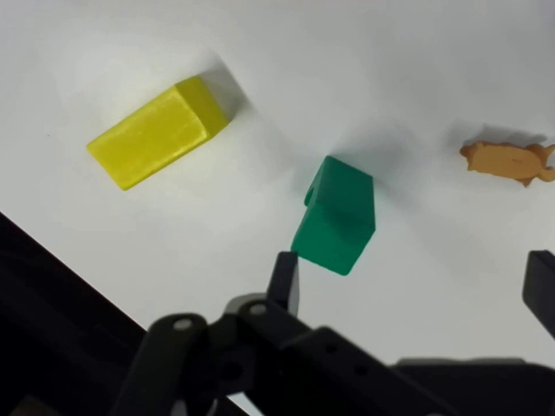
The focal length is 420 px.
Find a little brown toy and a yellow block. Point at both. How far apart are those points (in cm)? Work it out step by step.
Little brown toy: at (506, 160), depth: about 21.5 cm
Yellow block: at (180, 120), depth: about 19.9 cm
Difference in the image plane: about 16.1 cm
Depth difference = 21.5 - 19.9 = 1.6 cm
Total distance = sqrt(difference in the image plane^2 + depth difference^2) = sqrt(16.1^2 + 1.6^2) = 16.2 cm
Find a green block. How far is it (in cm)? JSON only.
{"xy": [337, 226], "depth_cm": 18.6}
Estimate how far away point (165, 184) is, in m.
0.249
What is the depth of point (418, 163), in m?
0.233
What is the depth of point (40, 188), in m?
0.254
